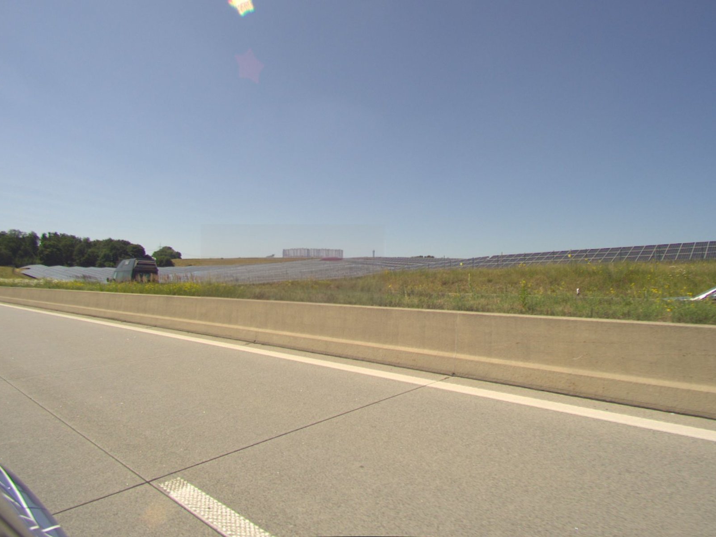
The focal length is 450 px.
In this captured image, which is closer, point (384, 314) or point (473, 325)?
point (473, 325)

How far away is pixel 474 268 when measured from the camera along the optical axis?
115ft

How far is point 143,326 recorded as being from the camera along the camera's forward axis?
44.9 ft

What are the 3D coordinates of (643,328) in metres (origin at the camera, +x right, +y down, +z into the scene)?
(3.18, 0.65, 4.90)

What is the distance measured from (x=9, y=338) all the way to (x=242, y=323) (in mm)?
6273

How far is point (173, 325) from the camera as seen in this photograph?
40.4 ft

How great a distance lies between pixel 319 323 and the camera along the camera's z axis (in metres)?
8.44

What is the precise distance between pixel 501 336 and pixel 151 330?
10.1 metres

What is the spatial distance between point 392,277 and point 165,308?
14.8m

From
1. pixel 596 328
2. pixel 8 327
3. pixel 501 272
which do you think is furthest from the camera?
pixel 501 272

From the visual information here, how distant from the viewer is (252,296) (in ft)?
34.9

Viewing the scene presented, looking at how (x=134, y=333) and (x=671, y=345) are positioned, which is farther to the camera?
(x=134, y=333)

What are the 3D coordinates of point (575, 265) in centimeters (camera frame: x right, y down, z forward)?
(1444, -23, 2922)

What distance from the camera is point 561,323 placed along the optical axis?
550 cm

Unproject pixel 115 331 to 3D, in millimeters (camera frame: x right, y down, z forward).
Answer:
(-6620, 1678, 12377)

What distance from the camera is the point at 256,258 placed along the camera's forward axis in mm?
32959

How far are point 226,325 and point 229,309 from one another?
0.37 meters

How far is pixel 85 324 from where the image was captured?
571 inches

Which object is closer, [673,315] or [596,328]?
[596,328]

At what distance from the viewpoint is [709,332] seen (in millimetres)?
4493

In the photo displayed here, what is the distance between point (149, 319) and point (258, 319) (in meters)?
5.43

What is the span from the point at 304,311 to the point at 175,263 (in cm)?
2323

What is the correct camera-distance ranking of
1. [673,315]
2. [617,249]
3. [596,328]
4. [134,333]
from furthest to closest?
1. [617,249]
2. [134,333]
3. [673,315]
4. [596,328]
